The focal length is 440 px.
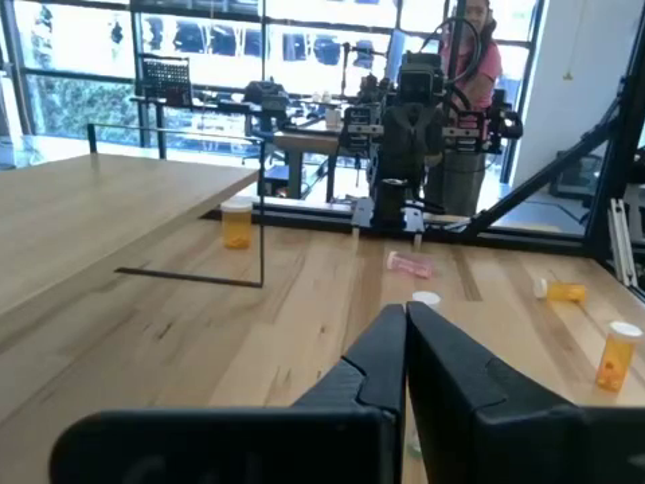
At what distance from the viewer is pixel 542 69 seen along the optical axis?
3.44 meters

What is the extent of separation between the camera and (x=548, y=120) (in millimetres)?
3546

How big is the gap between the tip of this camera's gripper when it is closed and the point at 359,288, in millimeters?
457

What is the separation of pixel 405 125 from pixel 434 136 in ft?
0.13

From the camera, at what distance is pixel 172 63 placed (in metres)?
3.87

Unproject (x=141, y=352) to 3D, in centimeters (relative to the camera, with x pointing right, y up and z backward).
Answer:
(-16.4, -10.2, -41.4)

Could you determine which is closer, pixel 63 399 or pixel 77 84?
pixel 63 399

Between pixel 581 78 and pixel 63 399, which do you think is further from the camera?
pixel 581 78

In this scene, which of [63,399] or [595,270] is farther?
[595,270]

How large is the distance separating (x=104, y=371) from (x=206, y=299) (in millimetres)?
147

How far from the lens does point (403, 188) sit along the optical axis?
2.394 feet

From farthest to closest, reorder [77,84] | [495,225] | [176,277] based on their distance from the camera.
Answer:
[77,84] → [495,225] → [176,277]

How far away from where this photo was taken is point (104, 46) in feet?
12.86

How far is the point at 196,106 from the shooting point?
3.95m

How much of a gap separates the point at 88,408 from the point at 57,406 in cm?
2.3

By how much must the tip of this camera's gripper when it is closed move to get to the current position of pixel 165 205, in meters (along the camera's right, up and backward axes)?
(-0.138, 0.048, -0.233)

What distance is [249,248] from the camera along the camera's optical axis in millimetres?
669

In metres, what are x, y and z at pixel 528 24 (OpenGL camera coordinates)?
(1.673, 1.763, -3.381)

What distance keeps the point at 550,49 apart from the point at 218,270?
3.79 meters

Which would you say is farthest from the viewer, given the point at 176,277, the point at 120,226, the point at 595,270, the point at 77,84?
the point at 77,84

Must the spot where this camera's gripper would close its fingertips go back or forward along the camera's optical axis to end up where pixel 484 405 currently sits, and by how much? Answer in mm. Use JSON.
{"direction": "back", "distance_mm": 52}

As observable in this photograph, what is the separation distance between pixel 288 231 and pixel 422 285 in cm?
27.4

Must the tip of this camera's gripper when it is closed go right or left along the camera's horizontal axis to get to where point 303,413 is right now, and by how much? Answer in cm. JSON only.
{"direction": "left", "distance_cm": 2.2}

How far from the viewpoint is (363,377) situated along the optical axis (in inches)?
2.62

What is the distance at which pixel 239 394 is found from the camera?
36.4 cm

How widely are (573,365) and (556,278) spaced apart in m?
0.24

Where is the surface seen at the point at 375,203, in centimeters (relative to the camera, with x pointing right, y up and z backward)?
(9.3, 6.6, -75.1)
